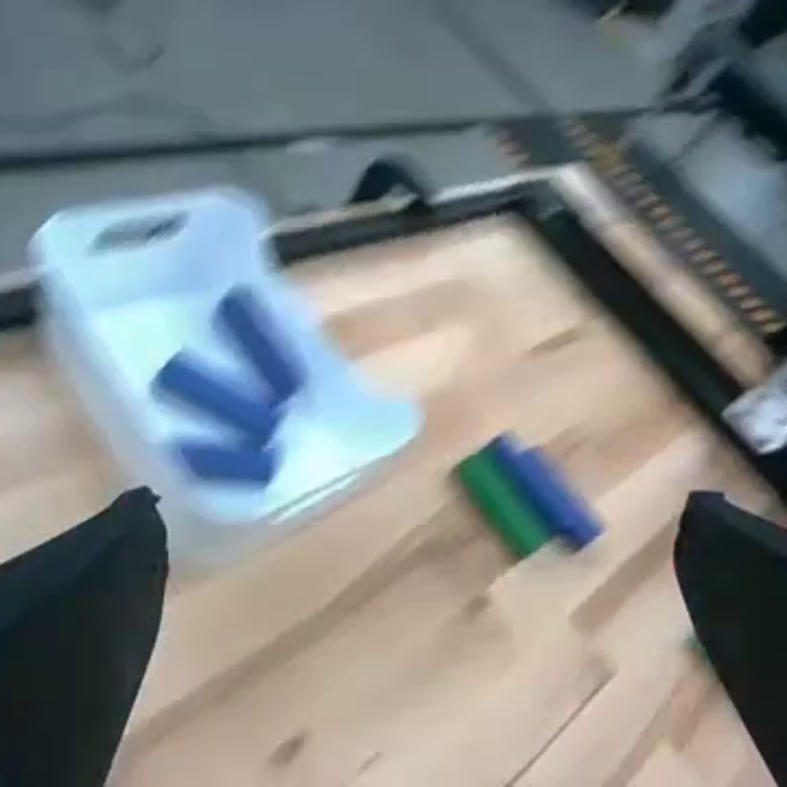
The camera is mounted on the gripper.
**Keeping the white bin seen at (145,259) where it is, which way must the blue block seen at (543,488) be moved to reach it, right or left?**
Left

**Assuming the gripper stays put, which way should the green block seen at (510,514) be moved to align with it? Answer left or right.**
Left

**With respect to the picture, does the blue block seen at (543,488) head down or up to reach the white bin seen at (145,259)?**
Up

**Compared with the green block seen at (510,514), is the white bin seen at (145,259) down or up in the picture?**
Up

